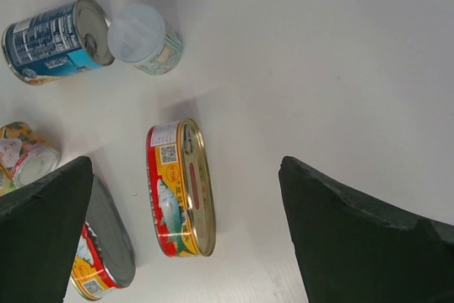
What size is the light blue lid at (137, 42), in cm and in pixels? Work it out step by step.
Actual size ≈ 6.5 cm
Edges: (137, 4), (137, 63)
Size in the image = 63 − 4 = 59 px
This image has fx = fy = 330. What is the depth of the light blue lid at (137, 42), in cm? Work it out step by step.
Distance from the camera = focal length × actual size / size in the image = 330 × 6.5 / 59 = 36.4 cm
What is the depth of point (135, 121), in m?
0.425
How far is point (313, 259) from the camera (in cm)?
10.7
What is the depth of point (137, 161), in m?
0.419
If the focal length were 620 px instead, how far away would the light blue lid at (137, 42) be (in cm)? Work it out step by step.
Distance from the camera = focal length × actual size / size in the image = 620 × 6.5 / 59 = 68.3 cm
